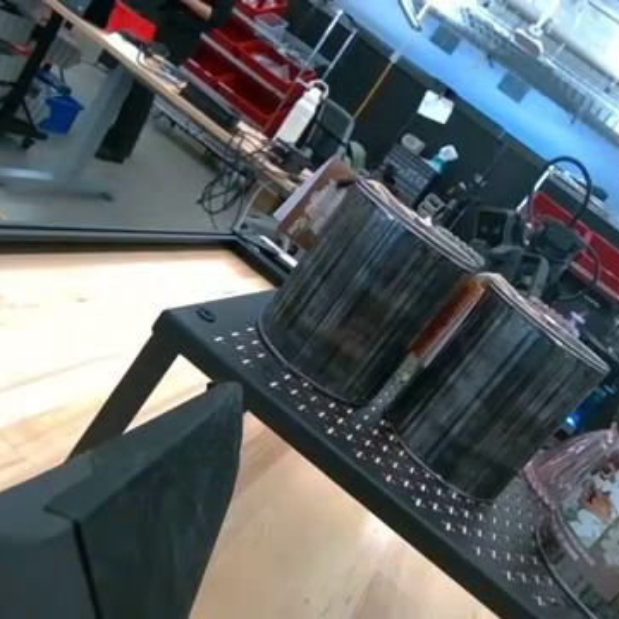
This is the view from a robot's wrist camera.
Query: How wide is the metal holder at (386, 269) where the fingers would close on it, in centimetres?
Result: ~6.6 cm.
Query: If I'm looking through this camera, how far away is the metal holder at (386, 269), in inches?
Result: ~10.1 in.
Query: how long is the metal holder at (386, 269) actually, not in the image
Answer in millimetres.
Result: ~94 mm.
